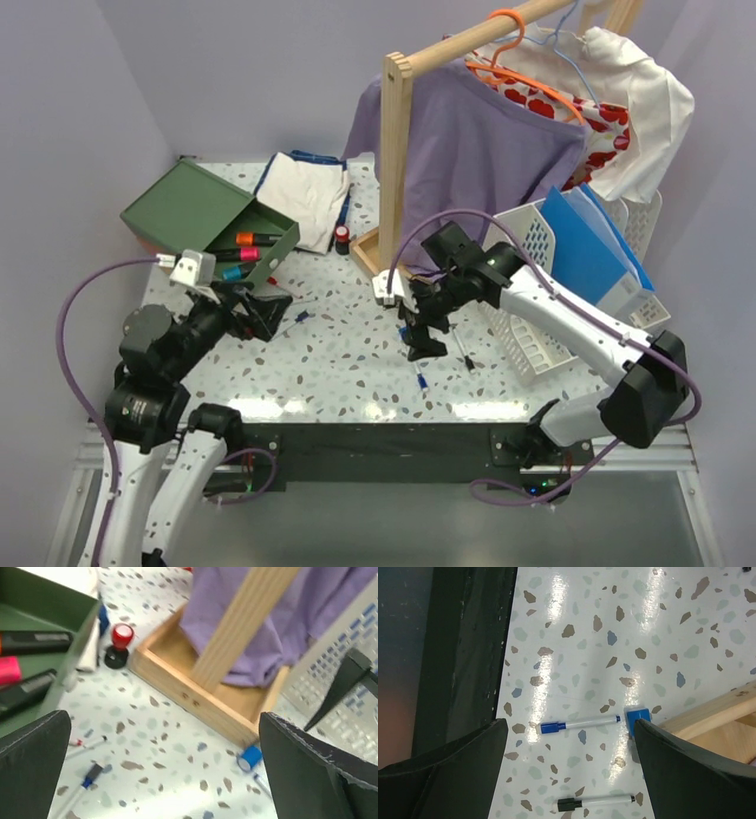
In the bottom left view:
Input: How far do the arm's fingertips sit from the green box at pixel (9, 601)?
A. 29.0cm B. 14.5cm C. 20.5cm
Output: A
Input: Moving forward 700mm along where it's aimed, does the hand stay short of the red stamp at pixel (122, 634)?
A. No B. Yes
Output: A
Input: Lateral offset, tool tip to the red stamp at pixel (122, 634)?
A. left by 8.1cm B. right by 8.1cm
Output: A
